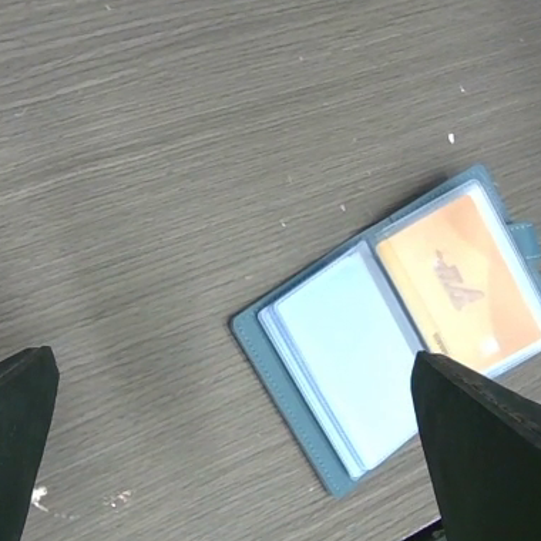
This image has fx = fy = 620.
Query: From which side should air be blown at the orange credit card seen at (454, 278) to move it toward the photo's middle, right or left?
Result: right
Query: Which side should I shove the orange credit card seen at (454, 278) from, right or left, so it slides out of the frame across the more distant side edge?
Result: right
